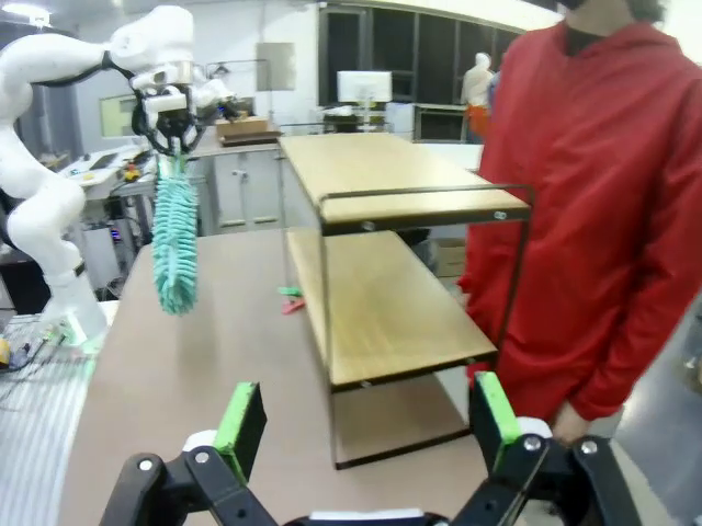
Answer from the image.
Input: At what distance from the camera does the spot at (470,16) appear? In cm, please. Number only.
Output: 556.7
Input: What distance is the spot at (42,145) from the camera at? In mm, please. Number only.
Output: 3805
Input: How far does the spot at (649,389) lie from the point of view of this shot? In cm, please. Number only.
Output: 157.9
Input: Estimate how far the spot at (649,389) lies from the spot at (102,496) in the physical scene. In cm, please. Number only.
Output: 225.3
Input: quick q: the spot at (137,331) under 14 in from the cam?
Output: nope
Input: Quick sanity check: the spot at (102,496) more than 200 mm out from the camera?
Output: yep
